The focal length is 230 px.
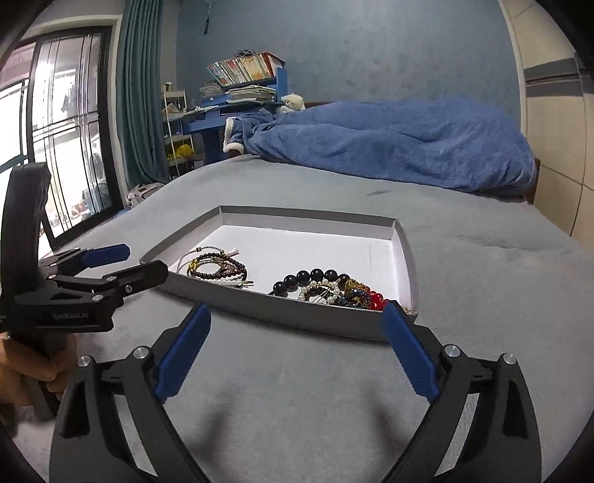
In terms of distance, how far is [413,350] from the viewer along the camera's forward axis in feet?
0.238

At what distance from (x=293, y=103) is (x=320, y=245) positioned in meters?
1.487

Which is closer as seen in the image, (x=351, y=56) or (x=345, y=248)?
(x=345, y=248)

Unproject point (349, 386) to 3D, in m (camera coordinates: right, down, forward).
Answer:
(0.039, 0.101, 0.135)

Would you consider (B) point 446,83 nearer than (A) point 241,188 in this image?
No

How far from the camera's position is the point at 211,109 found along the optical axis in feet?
4.391

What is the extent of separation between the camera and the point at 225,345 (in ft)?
0.564

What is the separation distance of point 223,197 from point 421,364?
0.554m

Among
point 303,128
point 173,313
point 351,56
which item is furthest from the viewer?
point 351,56

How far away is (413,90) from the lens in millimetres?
1175

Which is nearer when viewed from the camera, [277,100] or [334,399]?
[334,399]

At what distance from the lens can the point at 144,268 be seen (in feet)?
0.438

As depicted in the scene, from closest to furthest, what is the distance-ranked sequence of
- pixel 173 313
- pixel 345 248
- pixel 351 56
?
pixel 173 313 < pixel 345 248 < pixel 351 56

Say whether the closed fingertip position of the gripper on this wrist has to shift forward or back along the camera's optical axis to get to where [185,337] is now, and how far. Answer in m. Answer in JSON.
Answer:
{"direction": "back", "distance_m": 0.051}

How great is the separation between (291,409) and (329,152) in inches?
34.80

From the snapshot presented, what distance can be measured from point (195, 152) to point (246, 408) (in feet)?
7.760

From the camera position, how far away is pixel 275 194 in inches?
21.55

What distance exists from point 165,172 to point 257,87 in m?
1.298

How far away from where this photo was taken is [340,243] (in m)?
0.314

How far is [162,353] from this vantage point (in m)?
0.066

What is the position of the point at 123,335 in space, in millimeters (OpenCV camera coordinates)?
(-172, 92, 168)

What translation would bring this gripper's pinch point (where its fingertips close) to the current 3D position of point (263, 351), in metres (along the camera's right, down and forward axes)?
(-0.026, 0.050, 0.038)

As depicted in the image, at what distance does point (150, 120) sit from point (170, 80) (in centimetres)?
57.6

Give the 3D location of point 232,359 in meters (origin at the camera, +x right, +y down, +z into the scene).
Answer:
(-0.049, 0.092, 0.159)

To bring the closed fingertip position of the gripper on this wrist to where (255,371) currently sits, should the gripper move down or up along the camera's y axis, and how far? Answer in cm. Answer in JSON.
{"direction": "down", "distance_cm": 5.9}

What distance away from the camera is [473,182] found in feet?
1.916

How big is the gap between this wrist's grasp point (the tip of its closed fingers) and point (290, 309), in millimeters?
47
